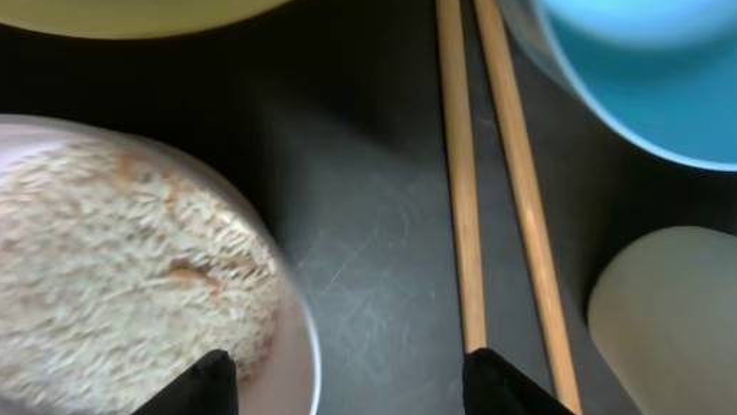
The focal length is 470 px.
Depth reading at the surface at (5, 271)?
=> Roughly 5.2 inches from the viewpoint.
How long would a straight line from the surface at (190, 332) to the surface at (402, 117) be?
=> Just about 3.7 inches.
Not the pixel distance, the real one: how far is the surface at (5, 271) from the surface at (169, 306)?
=> That's roughly 1.9 inches.
Who's farther from the camera here, the surface at (691, 327) or the surface at (498, 182)?
=> It's the surface at (498, 182).
